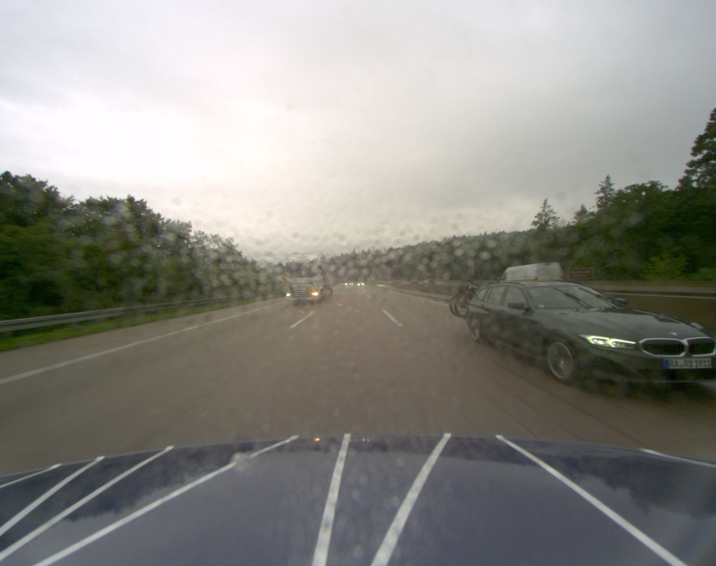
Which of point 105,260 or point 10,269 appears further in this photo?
point 105,260

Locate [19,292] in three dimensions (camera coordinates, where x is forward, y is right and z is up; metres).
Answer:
(11.21, -13.41, -0.37)

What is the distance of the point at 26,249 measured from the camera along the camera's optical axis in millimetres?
11330

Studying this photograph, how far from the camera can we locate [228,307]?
68.9ft

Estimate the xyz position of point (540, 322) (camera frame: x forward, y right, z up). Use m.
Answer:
(5.97, 3.59, -0.77)

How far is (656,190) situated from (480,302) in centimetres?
6087

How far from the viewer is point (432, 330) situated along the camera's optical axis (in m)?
9.64

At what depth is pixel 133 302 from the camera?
1698 centimetres

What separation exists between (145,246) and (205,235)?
56991mm

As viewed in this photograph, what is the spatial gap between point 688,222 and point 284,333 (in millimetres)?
72242

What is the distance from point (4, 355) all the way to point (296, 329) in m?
7.73

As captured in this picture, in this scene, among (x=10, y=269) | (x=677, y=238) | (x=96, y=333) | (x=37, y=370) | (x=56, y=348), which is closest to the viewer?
(x=37, y=370)

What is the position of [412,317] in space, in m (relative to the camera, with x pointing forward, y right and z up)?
(12.97, 2.33, -1.52)

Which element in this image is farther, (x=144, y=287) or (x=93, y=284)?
(x=144, y=287)

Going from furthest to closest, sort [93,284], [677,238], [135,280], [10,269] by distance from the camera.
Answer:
1. [677,238]
2. [135,280]
3. [93,284]
4. [10,269]

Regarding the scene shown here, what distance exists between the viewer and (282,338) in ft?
29.3

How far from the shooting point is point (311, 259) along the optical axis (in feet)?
71.6

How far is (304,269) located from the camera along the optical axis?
78.1 ft

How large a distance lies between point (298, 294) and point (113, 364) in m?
15.1

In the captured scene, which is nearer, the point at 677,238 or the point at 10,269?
the point at 10,269

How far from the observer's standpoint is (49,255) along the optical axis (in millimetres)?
12311

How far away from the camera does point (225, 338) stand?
9.29 m

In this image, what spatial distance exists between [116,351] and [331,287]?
950 inches
